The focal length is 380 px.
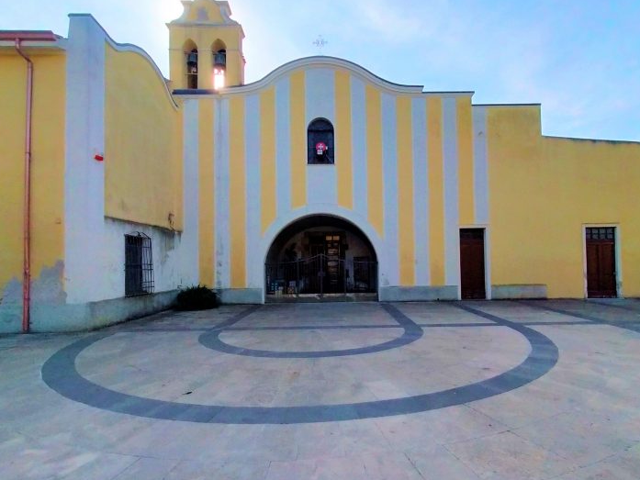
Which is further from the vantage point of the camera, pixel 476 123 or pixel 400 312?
pixel 476 123

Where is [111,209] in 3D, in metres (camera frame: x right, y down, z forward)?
(-4.91, -0.73, 9.18)

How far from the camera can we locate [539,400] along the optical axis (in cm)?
418

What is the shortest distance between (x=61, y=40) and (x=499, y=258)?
13.8 meters

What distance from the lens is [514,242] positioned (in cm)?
1300

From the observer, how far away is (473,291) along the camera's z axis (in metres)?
13.2

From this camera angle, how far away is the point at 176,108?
13.2 m

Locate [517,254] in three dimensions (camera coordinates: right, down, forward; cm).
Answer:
(693, 51, 1299)

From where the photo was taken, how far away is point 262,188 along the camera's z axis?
43.6ft

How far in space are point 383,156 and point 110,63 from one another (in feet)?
27.4

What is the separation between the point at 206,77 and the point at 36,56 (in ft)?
26.0

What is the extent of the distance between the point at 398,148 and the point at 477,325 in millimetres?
6957

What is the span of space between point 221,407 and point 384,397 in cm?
182

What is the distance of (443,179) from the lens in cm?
1306

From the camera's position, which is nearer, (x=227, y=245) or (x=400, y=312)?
(x=400, y=312)

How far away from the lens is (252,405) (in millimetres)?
4311

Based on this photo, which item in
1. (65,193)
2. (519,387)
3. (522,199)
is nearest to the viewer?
(519,387)

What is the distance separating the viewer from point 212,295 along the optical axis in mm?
12549

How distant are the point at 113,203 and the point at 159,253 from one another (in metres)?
2.59

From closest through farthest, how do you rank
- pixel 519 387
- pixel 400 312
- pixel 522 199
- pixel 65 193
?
1. pixel 519 387
2. pixel 65 193
3. pixel 400 312
4. pixel 522 199

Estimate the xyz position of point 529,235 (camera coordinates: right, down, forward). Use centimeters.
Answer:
(737, -17, 1298)

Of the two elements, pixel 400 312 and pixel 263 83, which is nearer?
pixel 400 312

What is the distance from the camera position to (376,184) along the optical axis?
1314cm
